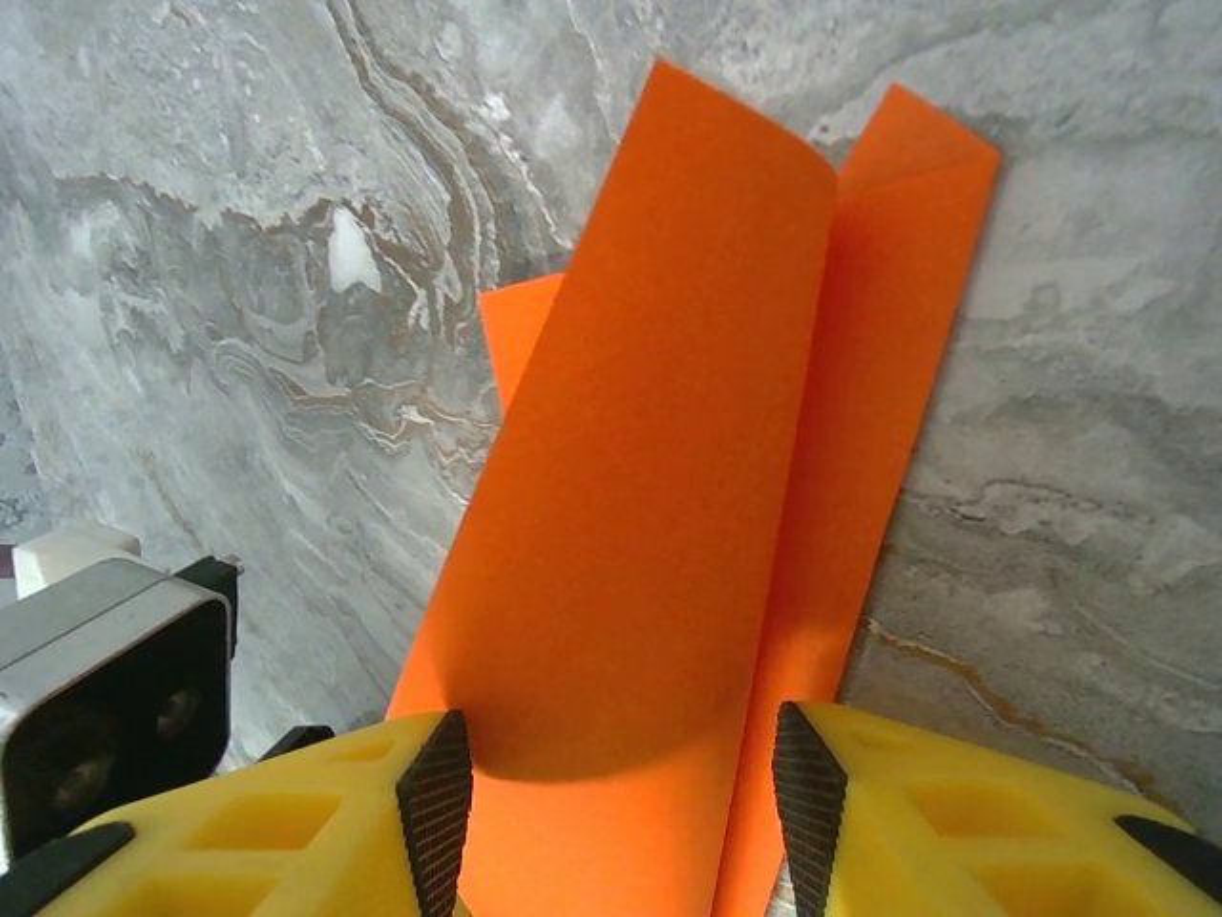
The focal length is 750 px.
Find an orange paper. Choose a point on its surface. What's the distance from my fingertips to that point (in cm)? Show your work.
Where the fingertips would meet: at (622, 741), depth ≈ 9.3 cm
Orange paper: at (592, 629), depth ≈ 8.7 cm
Forward = object depth - fingertip depth = 8.7 - 9.3 = -0.6 cm
Right of the fingertips ≈ -0.3 cm
Down from the fingertips ≈ -1.6 cm
Distance = sqrt(forward^2 + right^2 + down^2) = sqrt((-0.6)^2 + (-0.3)^2 + (-1.6)^2) = 1.7 cm
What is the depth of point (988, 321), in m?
0.074
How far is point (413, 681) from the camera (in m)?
0.093
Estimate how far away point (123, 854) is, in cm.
6.0
